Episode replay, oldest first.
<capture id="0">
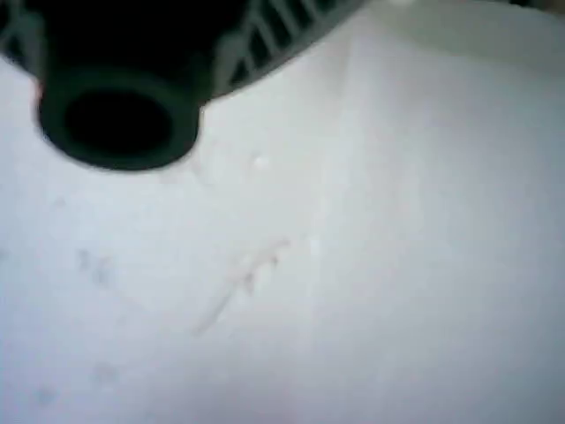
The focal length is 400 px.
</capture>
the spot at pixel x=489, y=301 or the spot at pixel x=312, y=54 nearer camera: the spot at pixel x=312, y=54
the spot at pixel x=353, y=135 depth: 21.3 centimeters
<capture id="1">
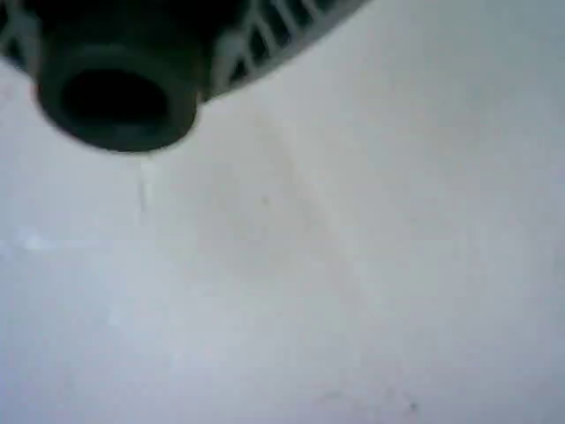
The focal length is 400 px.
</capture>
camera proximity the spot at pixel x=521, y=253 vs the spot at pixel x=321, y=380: the spot at pixel x=521, y=253
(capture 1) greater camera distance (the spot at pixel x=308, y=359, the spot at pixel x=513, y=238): the spot at pixel x=308, y=359
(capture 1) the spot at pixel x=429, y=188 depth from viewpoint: 19.2 centimeters
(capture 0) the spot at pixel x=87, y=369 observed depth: 23.6 centimeters
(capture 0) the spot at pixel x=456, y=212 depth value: 22.8 centimeters
